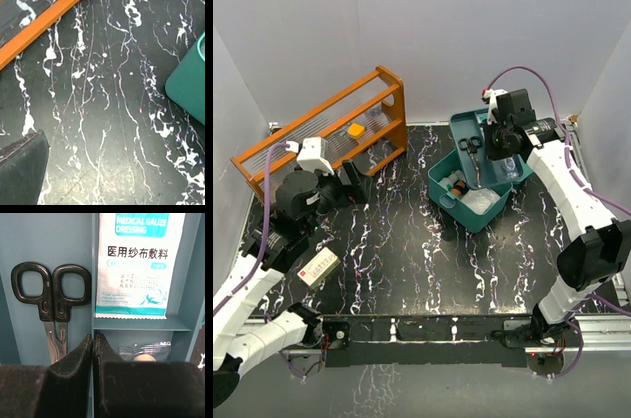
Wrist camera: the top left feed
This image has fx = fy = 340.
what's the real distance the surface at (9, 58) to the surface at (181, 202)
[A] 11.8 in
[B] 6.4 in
[A]
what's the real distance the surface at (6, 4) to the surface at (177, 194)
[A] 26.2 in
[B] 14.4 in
[B]
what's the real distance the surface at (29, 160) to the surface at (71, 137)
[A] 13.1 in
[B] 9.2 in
[A]
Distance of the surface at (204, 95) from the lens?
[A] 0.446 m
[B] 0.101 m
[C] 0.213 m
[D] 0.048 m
[A]
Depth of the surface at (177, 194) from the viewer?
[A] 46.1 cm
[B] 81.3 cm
[A]
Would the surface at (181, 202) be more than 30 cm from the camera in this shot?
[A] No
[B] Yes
[B]
